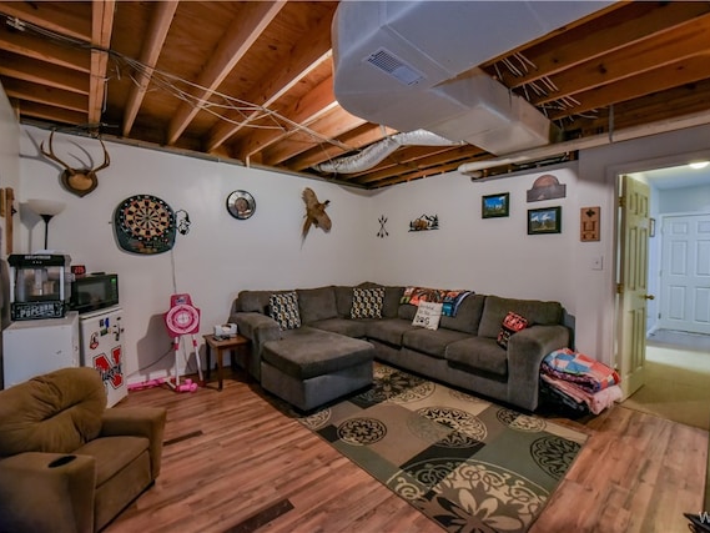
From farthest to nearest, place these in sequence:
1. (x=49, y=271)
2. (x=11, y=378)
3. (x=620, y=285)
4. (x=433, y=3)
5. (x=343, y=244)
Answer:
(x=343, y=244)
(x=620, y=285)
(x=49, y=271)
(x=11, y=378)
(x=433, y=3)

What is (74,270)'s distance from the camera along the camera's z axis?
3054 mm

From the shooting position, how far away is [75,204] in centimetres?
314

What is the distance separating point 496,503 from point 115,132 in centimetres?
444

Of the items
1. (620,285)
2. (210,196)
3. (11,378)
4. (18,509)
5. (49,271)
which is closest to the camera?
(18,509)

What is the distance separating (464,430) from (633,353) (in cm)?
206

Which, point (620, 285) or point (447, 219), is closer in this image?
point (620, 285)

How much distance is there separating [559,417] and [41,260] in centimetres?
409

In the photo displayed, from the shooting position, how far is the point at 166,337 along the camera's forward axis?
143 inches

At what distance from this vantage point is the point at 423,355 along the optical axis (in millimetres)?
3542

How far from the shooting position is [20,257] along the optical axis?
7.45 ft

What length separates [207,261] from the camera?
3873mm

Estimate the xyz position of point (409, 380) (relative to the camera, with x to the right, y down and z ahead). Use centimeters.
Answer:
(59, 121, 358)

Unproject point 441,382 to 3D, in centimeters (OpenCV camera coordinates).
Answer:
(89, 119, 344)

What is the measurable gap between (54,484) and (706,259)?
313 inches

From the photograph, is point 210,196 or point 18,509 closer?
point 18,509

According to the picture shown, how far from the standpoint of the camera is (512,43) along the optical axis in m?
1.42

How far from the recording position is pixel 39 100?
2.57 meters

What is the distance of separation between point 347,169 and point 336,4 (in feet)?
7.64

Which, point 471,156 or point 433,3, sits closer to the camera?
point 433,3

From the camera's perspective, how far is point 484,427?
8.52 feet

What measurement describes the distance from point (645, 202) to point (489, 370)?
248 centimetres

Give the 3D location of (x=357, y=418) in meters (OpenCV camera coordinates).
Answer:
(0.02, 1.25, 2.75)
